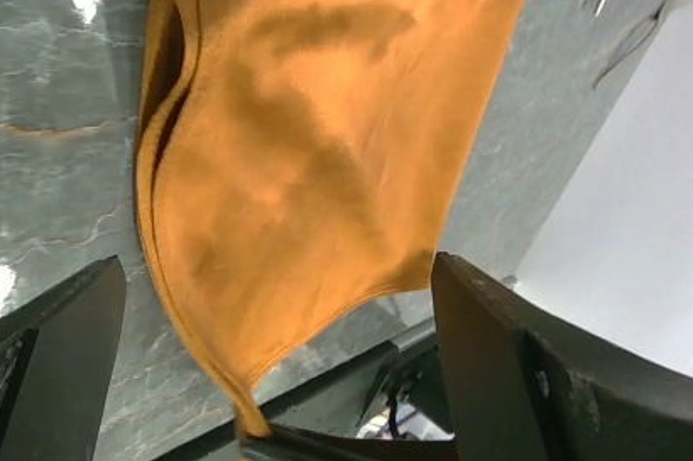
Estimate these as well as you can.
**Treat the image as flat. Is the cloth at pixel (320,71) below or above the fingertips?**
above

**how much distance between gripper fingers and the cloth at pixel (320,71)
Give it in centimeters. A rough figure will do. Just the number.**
11

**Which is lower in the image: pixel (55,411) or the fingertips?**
pixel (55,411)

